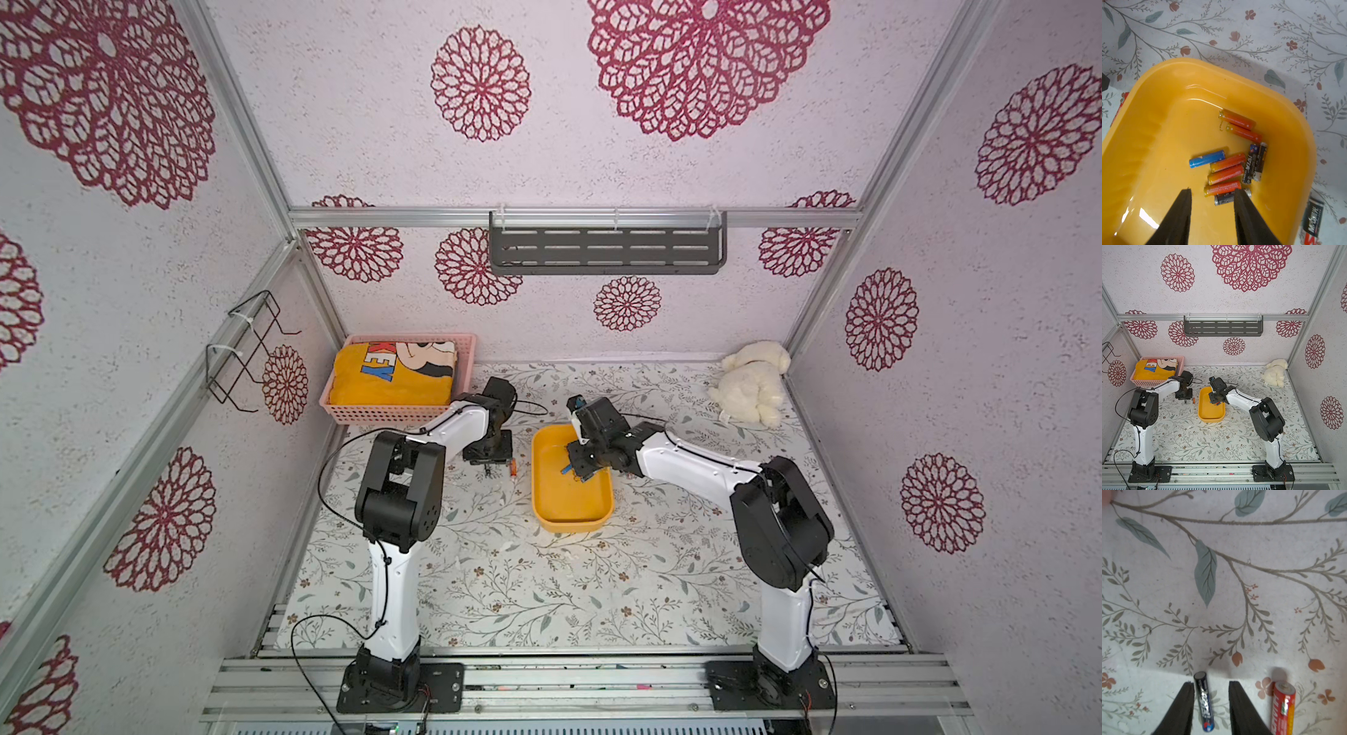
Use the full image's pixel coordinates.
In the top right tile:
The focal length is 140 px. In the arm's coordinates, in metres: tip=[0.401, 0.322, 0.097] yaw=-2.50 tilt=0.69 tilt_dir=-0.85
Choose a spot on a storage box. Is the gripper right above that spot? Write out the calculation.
Storage box: pixel (1156, 149)
Spot straight below the gripper: (1216, 180)
Gap right in the picture ≈ -0.078 m
Gap up in the picture ≈ 0.033 m
Picture right, in the arm's axes = (cos(yaw), sin(yaw)) = (cos(-2.50), sin(-2.50)) = (-0.801, -0.598)
Picture up, in the arm's axes = (-sin(yaw), cos(yaw)) = (0.598, -0.801)
Move = gap right × picture right + gap up × picture up = -0.078 × (-0.801, -0.598) + 0.033 × (0.598, -0.801) = (0.082, 0.020) m
Target = tip + move = (0.401, 0.322) + (0.082, 0.020) = (0.483, 0.342) m
Length of the move = √(0.082² + 0.020²) = 0.084 m
Lined up (within 0.02 m)? 0.084 ≥ 0.02, so no
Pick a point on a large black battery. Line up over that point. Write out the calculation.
Large black battery: pixel (1314, 218)
Spot straight below the gripper: (1216, 180)
Gap right in the picture ≈ 0.106 m
Gap up in the picture ≈ -0.035 m
Picture right, in the arm's axes = (cos(yaw), sin(yaw)) = (cos(-2.50), sin(-2.50)) = (-0.801, -0.598)
Picture up, in the arm's axes = (-sin(yaw), cos(yaw)) = (0.598, -0.801)
Move = gap right × picture right + gap up × picture up = 0.106 × (-0.801, -0.598) + (-0.035) × (0.598, -0.801) = (-0.106, -0.035) m
Target = tip + move = (0.401, 0.322) + (-0.106, -0.035) = (0.295, 0.287) m
Length of the move = √((-0.106)² + (-0.035)²) = 0.112 m
Lined up to begin with (within 0.02 m)? 0.112 ≥ 0.02, so no
